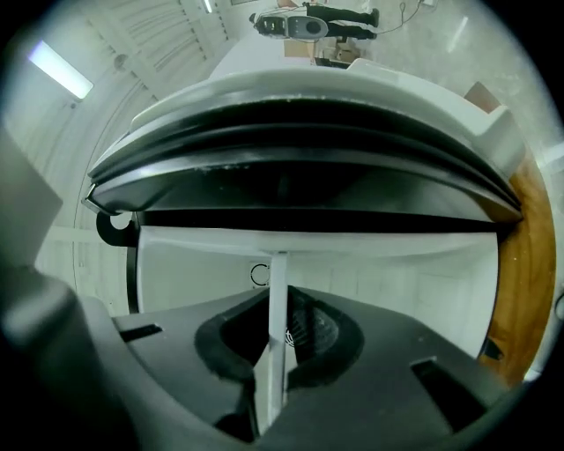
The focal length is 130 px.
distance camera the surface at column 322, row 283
Its depth is about 270 mm.
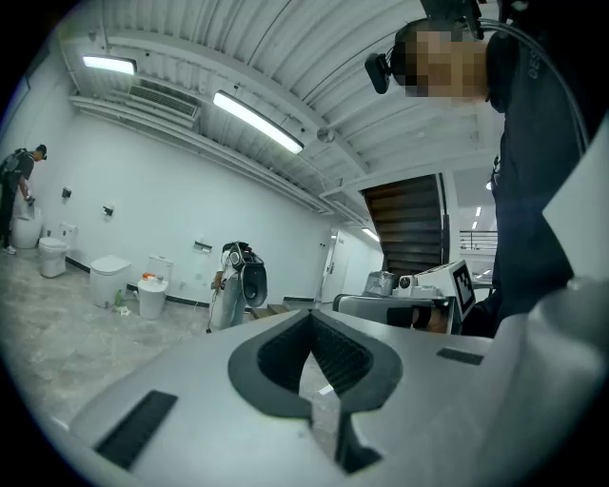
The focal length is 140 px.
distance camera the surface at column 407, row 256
Its depth is about 2834 mm.
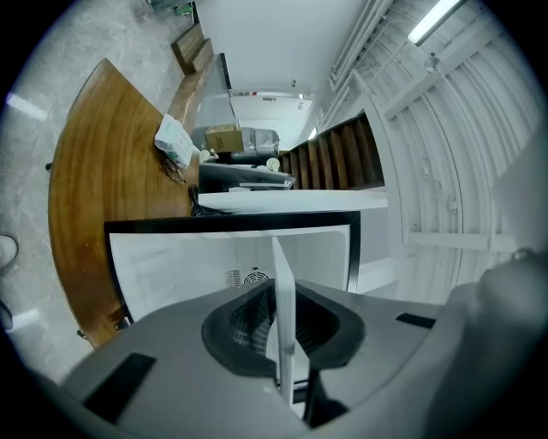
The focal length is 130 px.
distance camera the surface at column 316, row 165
Its depth is about 2572 mm.
